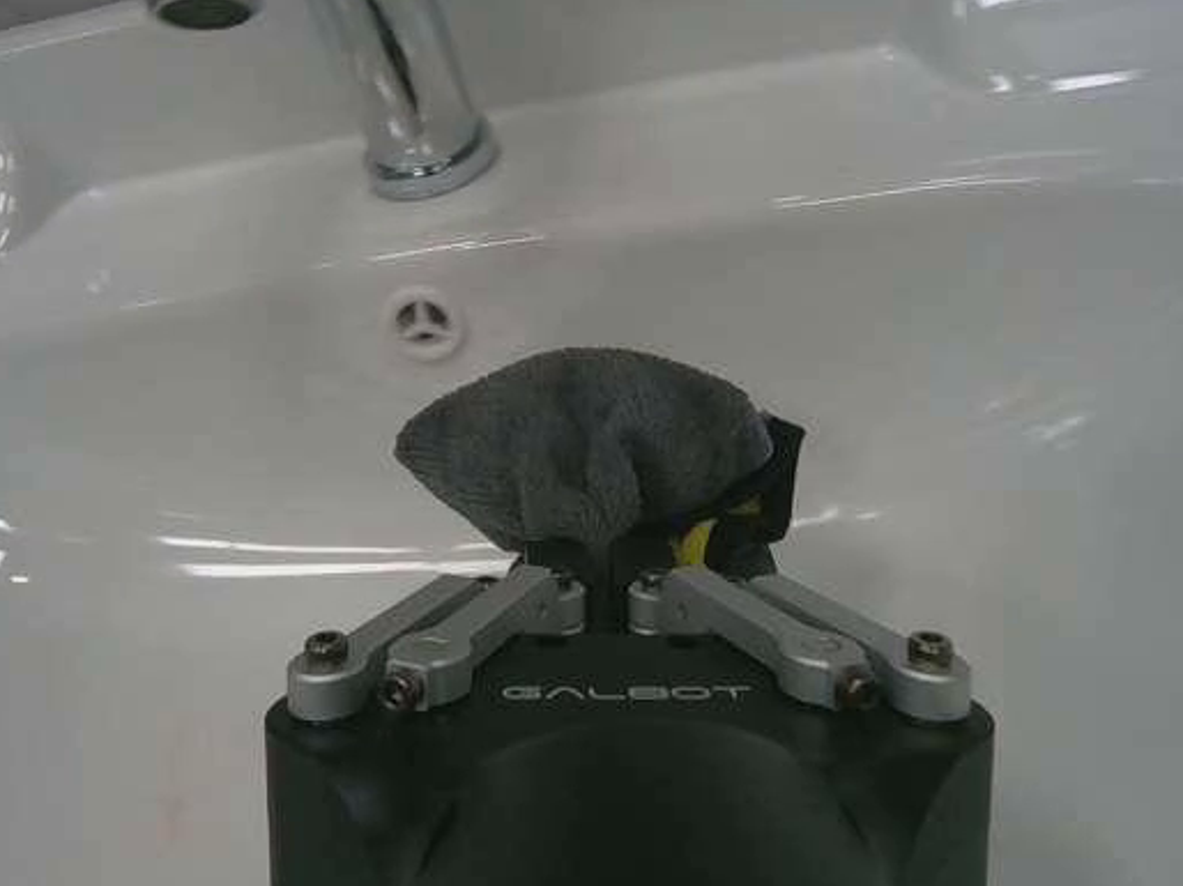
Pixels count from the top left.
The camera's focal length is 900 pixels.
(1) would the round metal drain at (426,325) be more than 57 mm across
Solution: no
